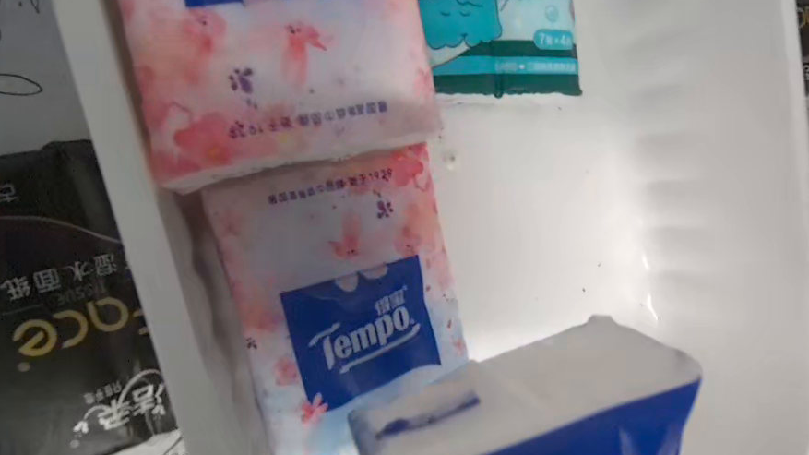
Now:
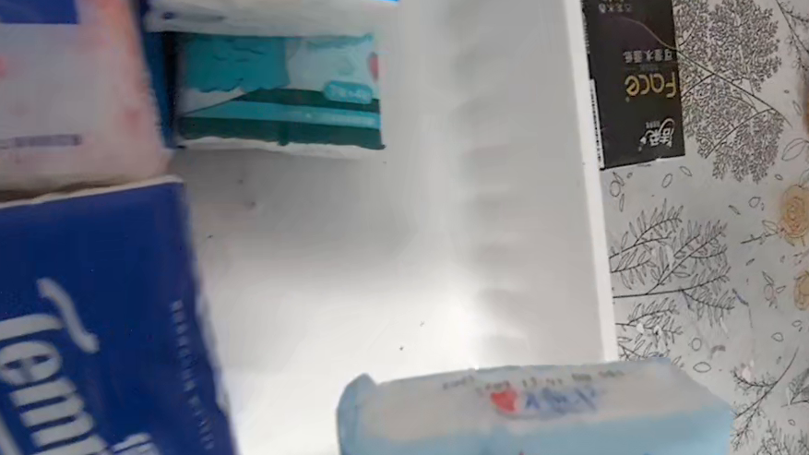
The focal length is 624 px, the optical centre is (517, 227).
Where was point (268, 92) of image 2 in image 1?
[487, 45]
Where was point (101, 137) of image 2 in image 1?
[402, 102]
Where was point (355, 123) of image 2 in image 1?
[558, 70]
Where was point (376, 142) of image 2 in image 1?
[575, 88]
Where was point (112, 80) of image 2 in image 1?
[407, 45]
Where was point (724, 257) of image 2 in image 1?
out of view
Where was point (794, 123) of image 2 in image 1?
out of view
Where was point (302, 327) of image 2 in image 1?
[496, 278]
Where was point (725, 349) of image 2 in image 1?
out of view
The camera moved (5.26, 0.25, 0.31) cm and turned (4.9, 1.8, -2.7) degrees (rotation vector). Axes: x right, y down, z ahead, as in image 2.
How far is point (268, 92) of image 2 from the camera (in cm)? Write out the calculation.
In image 1: (487, 45)
Lens distortion: small, but non-square pixels can throw off triangulation
Estimated depth ≈ 16.0 cm
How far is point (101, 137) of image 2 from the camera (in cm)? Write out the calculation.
In image 1: (402, 102)
Lens distortion: small
Without the rotation = (402, 102) rotated by (-4.9, -1.8, 2.7) degrees = (388, 150)
Disparity in x = 388 - 101 = 287 px
Pixels from centre = 388 - 517 = -129 px
Depth = (focal length · move right - pixels from centre · move ahead) / disparity = (624 · 5.26 - (-129) · 0.31) / 287 = (3282.24 - (-39.99)) / 287 = 3322.23 / 287 = 11.6 cm
